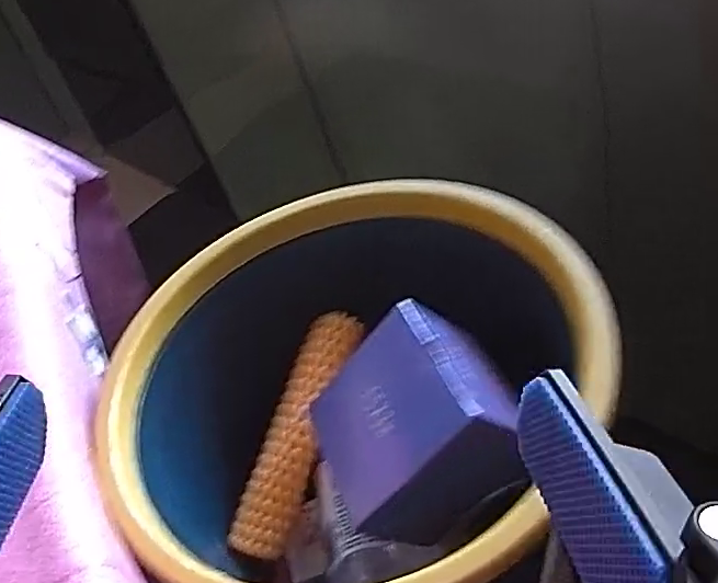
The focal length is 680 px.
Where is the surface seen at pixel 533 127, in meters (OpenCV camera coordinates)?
(0.164, -0.148, 0.605)

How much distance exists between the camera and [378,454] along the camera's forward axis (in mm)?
284

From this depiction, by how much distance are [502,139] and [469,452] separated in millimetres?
444

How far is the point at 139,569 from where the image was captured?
0.241 meters

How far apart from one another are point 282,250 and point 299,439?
4.06 inches

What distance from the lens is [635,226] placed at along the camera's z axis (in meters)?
0.599

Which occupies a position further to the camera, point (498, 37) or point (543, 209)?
point (543, 209)

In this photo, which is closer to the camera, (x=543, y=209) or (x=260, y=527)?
(x=260, y=527)

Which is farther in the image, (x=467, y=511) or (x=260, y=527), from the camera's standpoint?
(x=260, y=527)

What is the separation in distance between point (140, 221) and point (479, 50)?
3.693 ft

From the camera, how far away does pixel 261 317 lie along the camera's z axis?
38.3 cm

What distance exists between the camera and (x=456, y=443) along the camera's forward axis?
26.0 cm

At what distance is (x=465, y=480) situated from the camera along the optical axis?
0.275 metres

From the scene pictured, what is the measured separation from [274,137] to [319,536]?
71.8cm

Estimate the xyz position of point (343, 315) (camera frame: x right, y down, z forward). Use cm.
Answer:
(-0.9, 1.4, 39.6)

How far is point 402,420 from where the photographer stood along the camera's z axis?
0.281 metres

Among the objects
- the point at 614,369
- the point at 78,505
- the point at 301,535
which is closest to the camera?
the point at 78,505

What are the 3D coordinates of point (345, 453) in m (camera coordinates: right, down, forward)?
(-0.005, 0.073, 0.301)

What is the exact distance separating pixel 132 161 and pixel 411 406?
4.982 feet

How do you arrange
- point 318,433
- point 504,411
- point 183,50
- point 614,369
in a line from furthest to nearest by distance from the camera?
point 183,50
point 318,433
point 504,411
point 614,369

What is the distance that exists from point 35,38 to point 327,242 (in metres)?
1.539

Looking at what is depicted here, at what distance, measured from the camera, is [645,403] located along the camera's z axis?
0.784 m

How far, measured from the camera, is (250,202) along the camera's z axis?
122.4 centimetres
